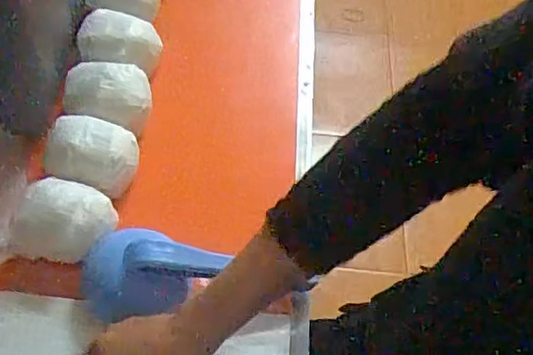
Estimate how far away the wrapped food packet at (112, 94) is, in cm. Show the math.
Edges: (63, 99), (151, 99)
Physical size ≈ 9.2 cm
Size in pixels = 151 - 63 = 88 px
Focal length ≈ 590 px
Distance from the camera = focal length * physical size / size in pixels = 590 * 9.2 / 88 = 61.7 cm
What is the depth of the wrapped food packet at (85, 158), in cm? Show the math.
Edges: (47, 137), (136, 171)
Physical size ≈ 9.3 cm
Size in pixels = sqrt((136 - 47)^2 + (171 - 137)^2) = 95 px
Distance from the camera = focal length * physical size / size in pixels = 590 * 9.3 / 95 = 57.8 cm
